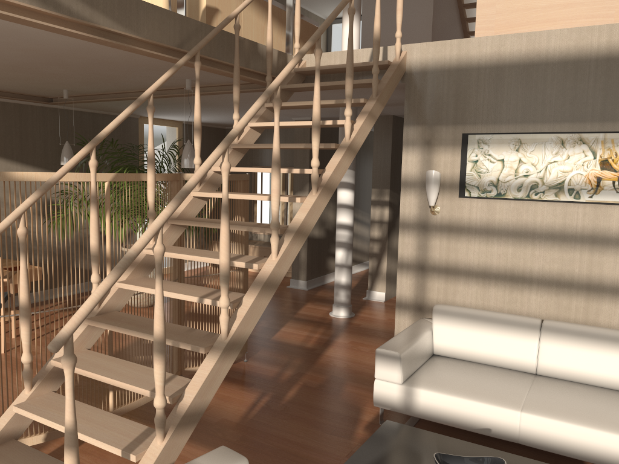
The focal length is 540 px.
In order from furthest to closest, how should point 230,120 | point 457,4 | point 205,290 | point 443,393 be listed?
point 457,4
point 230,120
point 443,393
point 205,290

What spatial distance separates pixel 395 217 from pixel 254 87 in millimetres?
2917

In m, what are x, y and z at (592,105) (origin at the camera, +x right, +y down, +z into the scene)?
(1.92, -0.86, 3.65)

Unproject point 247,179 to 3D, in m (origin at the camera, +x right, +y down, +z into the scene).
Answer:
(-0.52, -0.44, 4.46)

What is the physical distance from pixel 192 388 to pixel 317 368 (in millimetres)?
2305

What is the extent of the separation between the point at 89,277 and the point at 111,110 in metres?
2.25

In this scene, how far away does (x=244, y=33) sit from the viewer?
5780 mm

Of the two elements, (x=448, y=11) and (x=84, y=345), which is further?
(x=448, y=11)

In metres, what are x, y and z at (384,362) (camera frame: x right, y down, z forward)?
(0.47, 0.82, 3.38)

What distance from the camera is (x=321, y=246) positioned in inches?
311

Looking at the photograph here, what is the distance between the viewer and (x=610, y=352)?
3.30 m

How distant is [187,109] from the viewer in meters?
6.63

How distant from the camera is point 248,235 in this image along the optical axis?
180 inches

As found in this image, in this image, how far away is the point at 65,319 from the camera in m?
5.84

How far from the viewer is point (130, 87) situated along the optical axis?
17.8ft

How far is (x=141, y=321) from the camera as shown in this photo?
2.93 m

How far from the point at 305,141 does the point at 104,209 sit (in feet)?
9.23

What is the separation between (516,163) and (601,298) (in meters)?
1.11

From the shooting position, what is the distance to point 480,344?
12.1 feet

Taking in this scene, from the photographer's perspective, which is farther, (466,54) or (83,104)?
(83,104)

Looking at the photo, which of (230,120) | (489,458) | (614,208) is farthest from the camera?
(230,120)

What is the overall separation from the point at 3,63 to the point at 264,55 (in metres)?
2.09

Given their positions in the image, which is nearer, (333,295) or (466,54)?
(466,54)
